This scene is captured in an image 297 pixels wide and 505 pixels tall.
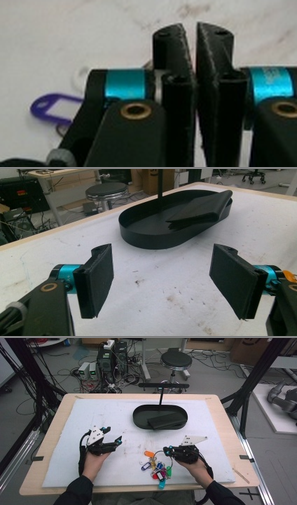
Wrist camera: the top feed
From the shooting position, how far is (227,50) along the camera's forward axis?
0.102 m

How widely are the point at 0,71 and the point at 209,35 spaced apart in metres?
0.169

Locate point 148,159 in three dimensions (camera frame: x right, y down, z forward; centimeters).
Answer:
(0.0, 1.3, 6.2)

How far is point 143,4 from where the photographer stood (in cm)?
25.2

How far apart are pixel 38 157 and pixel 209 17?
13.3 cm

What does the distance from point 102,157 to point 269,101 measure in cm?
3.8

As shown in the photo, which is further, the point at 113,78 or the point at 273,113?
the point at 113,78

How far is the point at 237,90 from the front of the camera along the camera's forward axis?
0.084 meters

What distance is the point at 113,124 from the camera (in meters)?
0.072

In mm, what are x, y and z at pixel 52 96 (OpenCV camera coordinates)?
(-55, 8, 210)

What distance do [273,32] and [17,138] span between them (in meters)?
0.157

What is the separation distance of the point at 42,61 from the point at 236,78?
17.1cm

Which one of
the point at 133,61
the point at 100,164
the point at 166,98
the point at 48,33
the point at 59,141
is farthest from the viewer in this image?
the point at 48,33

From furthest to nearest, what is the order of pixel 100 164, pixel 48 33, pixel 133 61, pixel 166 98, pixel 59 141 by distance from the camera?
1. pixel 48 33
2. pixel 133 61
3. pixel 59 141
4. pixel 166 98
5. pixel 100 164

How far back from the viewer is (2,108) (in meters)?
0.211

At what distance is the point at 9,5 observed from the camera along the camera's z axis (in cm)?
27.9

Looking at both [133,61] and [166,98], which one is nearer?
[166,98]

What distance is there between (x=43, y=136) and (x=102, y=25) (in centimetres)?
8.8

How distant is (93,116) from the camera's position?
0.086 meters

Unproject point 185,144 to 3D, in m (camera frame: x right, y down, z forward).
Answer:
(0.009, 0.015, 0.087)

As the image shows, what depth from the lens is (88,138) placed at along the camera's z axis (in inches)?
3.16

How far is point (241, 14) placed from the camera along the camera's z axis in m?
0.228

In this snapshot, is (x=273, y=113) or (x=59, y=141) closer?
(x=273, y=113)
